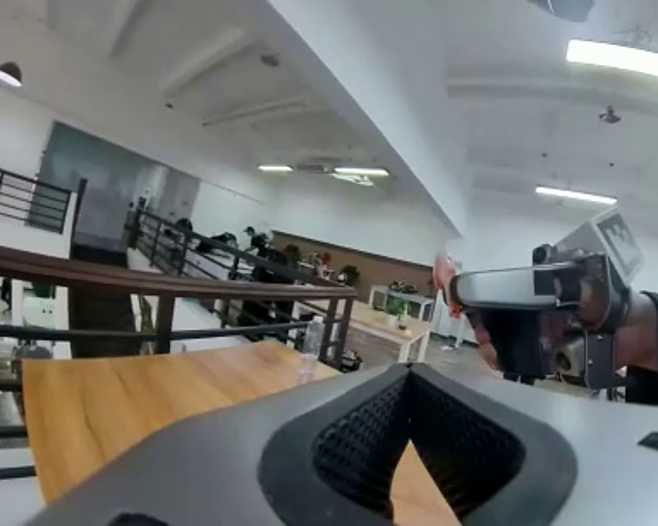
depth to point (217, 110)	4.58 m
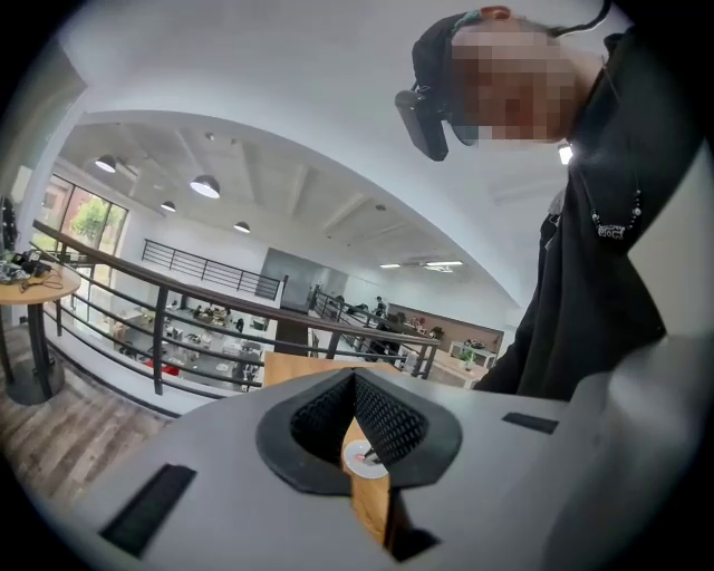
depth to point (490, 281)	2.26 m
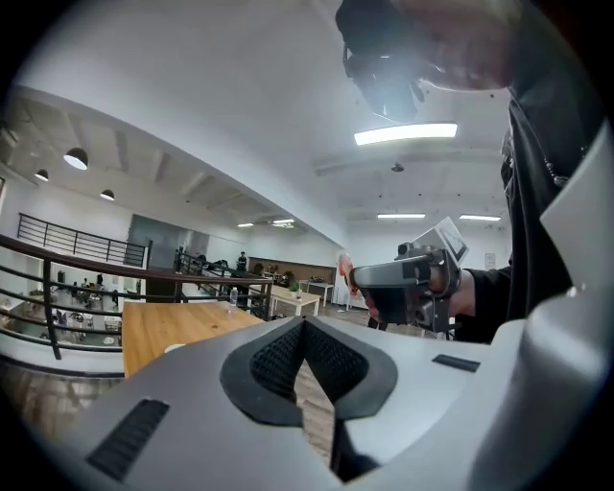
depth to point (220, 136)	1.18 m
